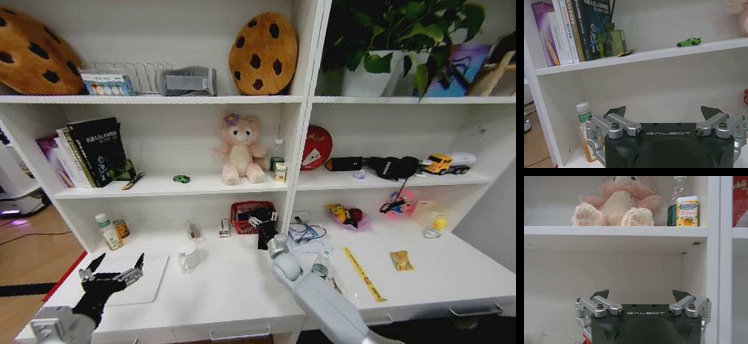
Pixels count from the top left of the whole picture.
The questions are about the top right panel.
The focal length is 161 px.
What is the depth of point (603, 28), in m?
0.578
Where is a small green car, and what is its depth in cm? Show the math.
Position in the image: (689, 42)
Edges: (676, 43), (700, 40)
Size in pixels = sqrt((700 - 676)^2 + (43 - 40)^2) = 24 px
Real size ≈ 8.0 cm
Depth = focal length * real size / size in pixels = 161 * 8.0 / 24 = 53.7 cm
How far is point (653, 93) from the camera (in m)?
0.736
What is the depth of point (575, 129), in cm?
65.1
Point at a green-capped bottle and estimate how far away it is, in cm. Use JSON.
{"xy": [584, 116], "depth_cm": 54.0}
